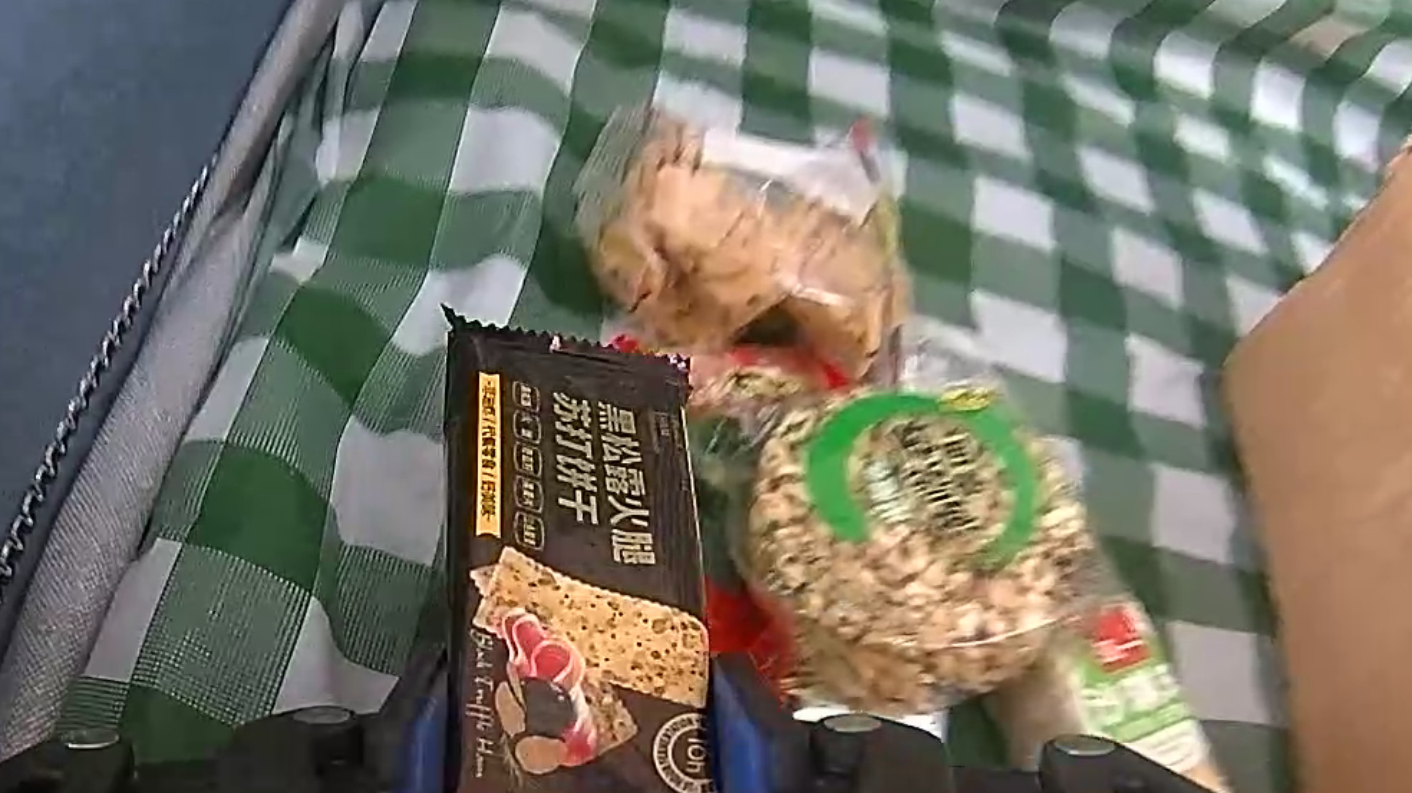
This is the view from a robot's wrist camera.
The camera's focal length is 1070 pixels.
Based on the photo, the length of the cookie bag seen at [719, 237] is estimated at 88 mm.
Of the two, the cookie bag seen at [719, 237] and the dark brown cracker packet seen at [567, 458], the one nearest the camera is the dark brown cracker packet.
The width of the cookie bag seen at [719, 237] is 55 mm.
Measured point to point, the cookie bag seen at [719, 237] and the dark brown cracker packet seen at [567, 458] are 130 mm apart.
